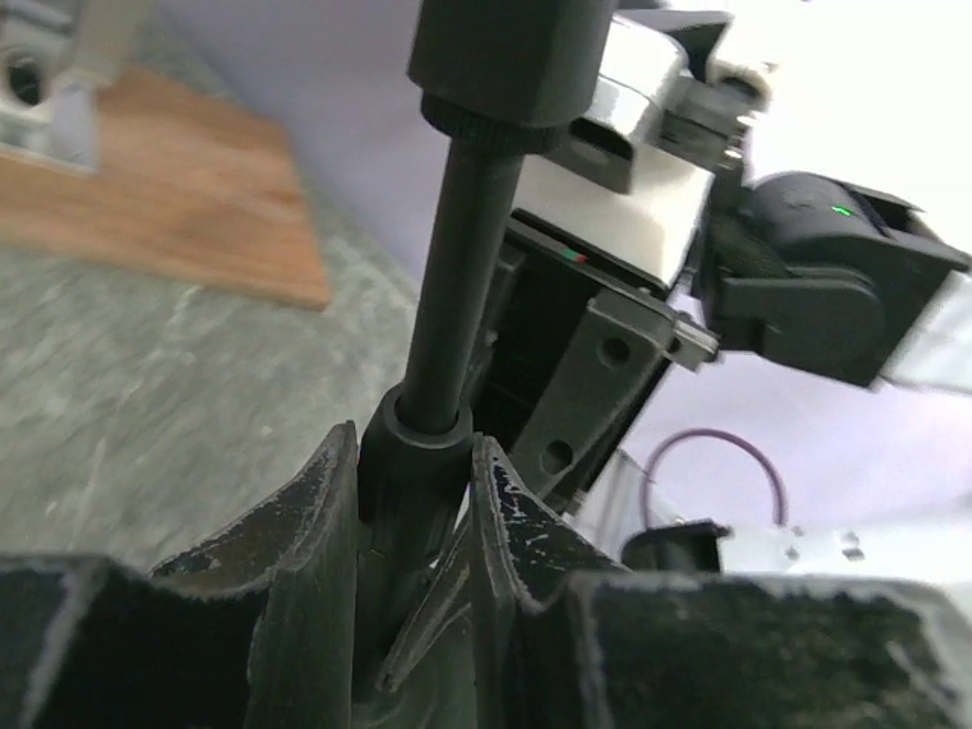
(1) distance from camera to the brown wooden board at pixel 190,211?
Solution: 476 mm.
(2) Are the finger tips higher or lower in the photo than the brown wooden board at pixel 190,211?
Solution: Lower.
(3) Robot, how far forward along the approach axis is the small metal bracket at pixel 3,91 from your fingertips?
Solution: 292 mm.
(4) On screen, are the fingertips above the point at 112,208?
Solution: No.
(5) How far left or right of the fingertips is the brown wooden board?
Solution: Left 187 mm.
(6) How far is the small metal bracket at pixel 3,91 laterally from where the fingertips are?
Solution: Left 266 mm.
